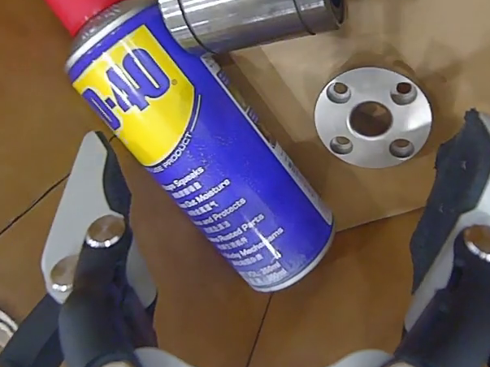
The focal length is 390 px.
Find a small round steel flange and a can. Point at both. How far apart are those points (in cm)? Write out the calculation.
Small round steel flange: at (372, 114), depth ≈ 19.7 cm
Can: at (177, 112), depth ≈ 17.6 cm
Offset across the image ≈ 9.3 cm
Depth offset = 19.7 - 17.6 = 2.1 cm
Distance = sqrt(offset across the image^2 + depth offset^2) = sqrt(9.3^2 + 2.1^2) = 9.5 cm
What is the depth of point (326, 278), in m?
0.228
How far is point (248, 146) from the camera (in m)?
0.191
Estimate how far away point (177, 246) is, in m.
0.211
